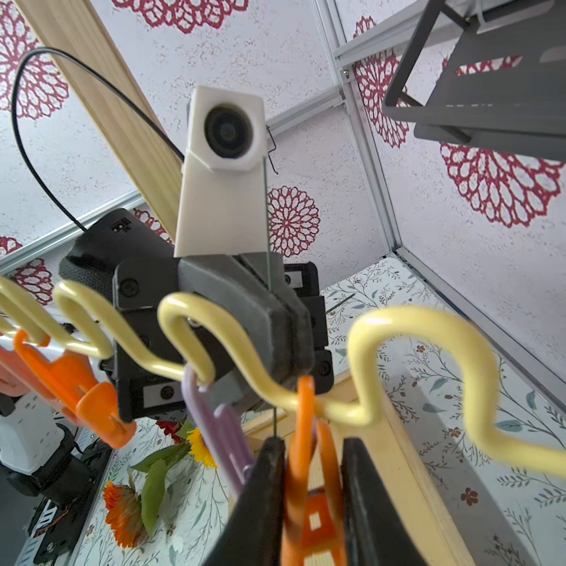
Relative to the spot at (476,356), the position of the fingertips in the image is lower.
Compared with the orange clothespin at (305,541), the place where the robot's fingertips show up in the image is higher.
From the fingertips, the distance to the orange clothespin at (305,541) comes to 1.9 cm.
